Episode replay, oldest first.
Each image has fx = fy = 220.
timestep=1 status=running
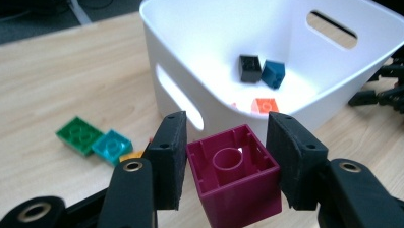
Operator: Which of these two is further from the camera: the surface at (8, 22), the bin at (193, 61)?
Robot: The surface at (8, 22)
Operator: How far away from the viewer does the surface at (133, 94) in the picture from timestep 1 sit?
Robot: 34 centimetres
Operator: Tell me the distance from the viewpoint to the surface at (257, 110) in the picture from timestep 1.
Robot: 31 centimetres
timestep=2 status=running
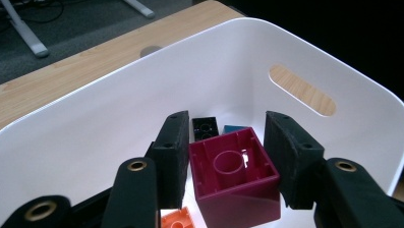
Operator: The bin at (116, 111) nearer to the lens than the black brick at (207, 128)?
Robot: Yes
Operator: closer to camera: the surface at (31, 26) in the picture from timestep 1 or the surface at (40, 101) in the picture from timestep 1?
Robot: The surface at (40, 101) in the picture from timestep 1
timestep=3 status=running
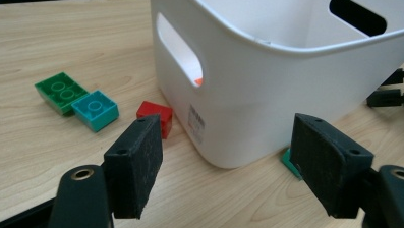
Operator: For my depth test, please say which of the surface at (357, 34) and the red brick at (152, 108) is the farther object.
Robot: The surface at (357, 34)
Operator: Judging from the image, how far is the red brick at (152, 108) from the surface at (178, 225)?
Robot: 11 centimetres
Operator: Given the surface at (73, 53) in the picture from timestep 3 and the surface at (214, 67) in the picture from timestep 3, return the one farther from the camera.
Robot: The surface at (73, 53) in the picture from timestep 3
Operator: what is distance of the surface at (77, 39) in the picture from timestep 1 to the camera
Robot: 41 centimetres
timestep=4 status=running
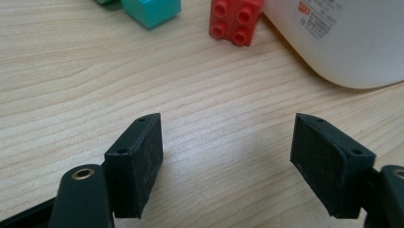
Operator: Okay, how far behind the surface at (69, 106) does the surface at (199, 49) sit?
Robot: 3 centimetres
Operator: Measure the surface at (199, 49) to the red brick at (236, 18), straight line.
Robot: 3 centimetres
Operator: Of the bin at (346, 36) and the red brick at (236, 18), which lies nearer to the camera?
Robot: The bin
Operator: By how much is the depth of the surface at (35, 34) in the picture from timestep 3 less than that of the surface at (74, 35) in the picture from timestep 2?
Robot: 112 centimetres
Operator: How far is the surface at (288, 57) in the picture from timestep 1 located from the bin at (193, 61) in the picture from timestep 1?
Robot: 18 centimetres
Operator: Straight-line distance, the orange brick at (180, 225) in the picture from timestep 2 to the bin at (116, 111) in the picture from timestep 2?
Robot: 13 centimetres
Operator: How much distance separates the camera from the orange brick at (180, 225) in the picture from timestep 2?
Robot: 23 centimetres
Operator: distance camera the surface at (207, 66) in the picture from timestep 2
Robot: 24 centimetres
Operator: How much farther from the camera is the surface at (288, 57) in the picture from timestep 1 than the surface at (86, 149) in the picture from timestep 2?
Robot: 20 centimetres
